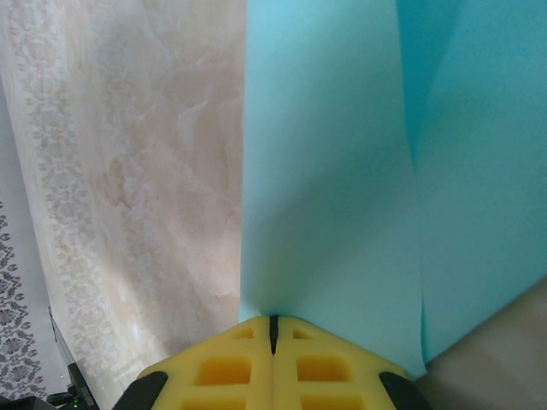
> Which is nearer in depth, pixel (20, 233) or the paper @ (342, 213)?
paper @ (342, 213)
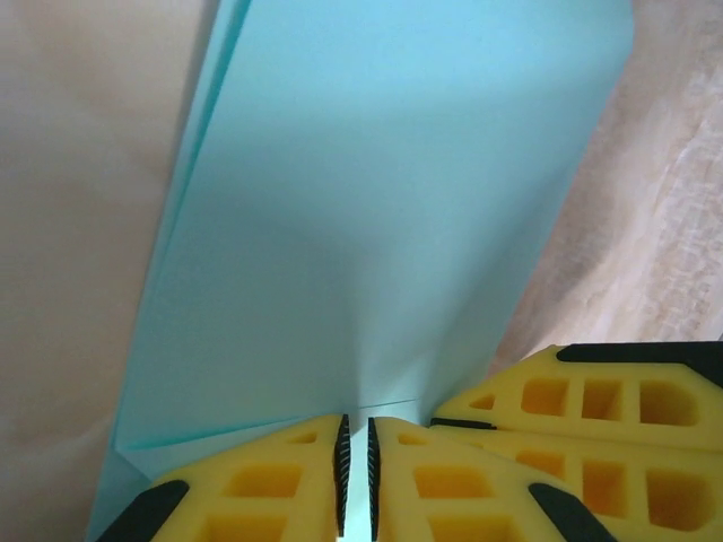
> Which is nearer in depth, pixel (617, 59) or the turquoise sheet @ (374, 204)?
turquoise sheet @ (374, 204)
